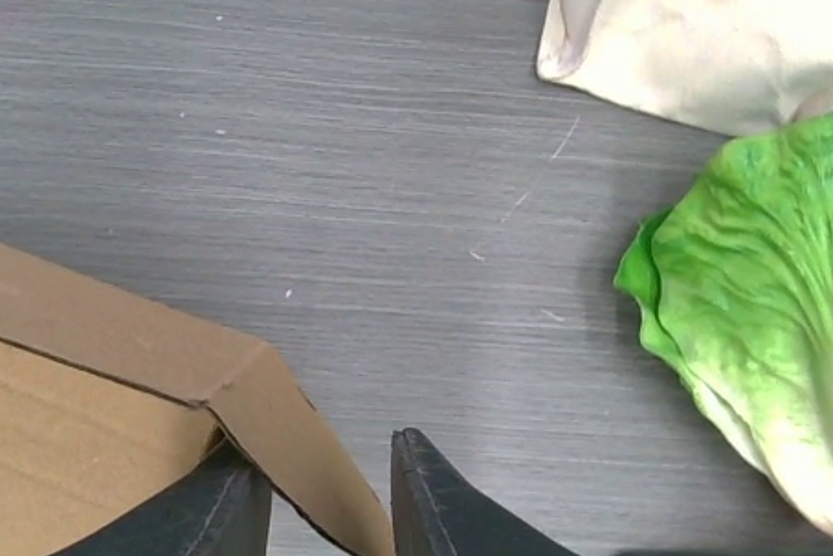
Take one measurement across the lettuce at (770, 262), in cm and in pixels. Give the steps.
Real size: about 14.5 cm
Endpoints: (770, 134), (770, 479)
Apparent size = 479 - 134 = 345 px
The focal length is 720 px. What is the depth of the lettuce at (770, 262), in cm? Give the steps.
Depth = focal length * real size / apparent size = 720 * 14.5 / 345 = 30.3 cm
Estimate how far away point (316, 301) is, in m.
0.352
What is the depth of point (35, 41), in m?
0.366
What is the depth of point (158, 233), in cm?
35.3
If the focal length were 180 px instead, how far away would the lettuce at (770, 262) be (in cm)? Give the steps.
Depth = focal length * real size / apparent size = 180 * 14.5 / 345 = 7.6 cm
